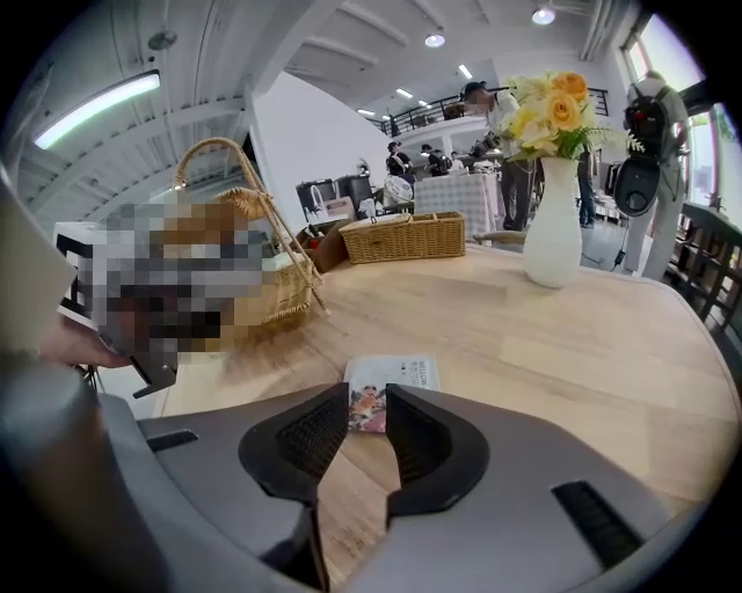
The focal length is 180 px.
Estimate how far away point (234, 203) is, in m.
0.163
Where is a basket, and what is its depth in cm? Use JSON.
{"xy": [408, 235], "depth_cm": 39.8}
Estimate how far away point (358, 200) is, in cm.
269.4
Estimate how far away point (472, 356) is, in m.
0.168
